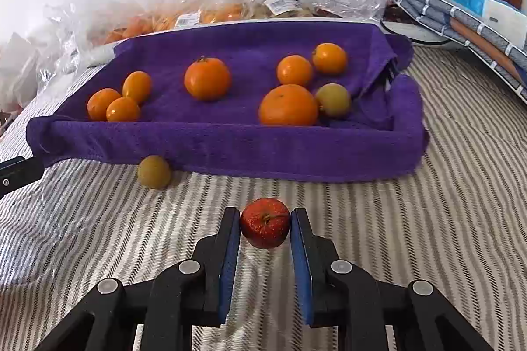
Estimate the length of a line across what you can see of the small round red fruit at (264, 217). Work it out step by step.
Physical span ≈ 2.4 cm
Opposite edges: (262, 249), (266, 197)
Span in pixels = √((266 - 262)² + (249 - 197)²) = 52 px
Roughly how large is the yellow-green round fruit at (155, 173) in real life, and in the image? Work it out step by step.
Physical span ≈ 2.3 cm
Opposite edges: (155, 155), (155, 189)
Span in pixels = 189 - 155 = 34 px
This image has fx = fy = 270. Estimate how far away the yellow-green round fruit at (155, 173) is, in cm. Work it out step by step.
Distance = focal length · physical span / span in pixels = 270 · 2.3 / 34 = 18.3 cm
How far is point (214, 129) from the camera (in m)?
0.166
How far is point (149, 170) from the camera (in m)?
0.173
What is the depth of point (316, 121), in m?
0.198
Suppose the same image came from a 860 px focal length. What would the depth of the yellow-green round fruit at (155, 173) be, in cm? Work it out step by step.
Distance = focal length · physical span / span in pixels = 860 · 2.3 / 34 = 58.2 cm
